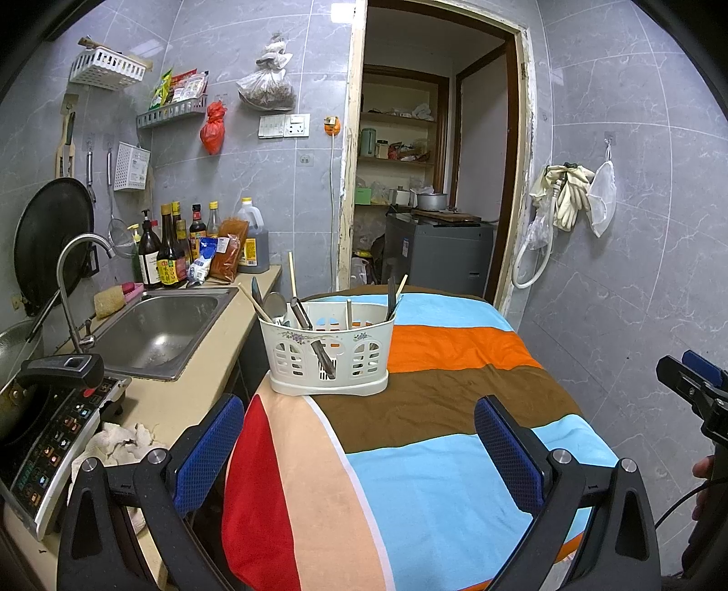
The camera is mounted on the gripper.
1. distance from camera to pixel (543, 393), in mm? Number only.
408
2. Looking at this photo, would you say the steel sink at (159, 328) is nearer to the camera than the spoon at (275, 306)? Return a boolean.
false
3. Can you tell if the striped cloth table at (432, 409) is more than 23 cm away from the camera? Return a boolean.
true
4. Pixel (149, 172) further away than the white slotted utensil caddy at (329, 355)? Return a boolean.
true
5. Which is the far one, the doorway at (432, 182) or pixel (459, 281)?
doorway at (432, 182)
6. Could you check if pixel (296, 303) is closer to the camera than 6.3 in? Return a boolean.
false
